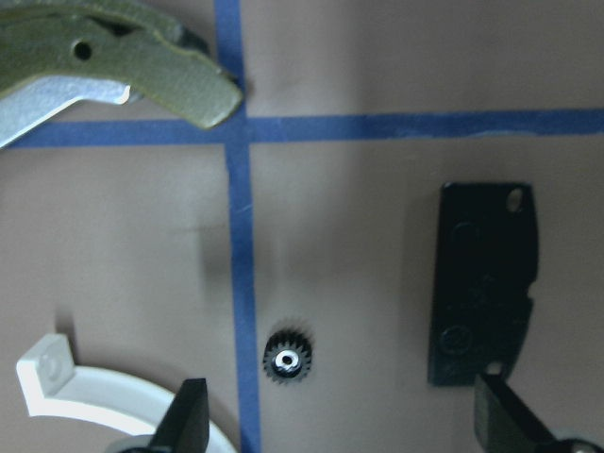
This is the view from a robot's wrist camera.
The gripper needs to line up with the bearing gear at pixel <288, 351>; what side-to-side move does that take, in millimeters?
Left: 20 mm
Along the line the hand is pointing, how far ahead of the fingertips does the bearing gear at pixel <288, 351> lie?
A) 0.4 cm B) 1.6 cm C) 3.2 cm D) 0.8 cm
C)
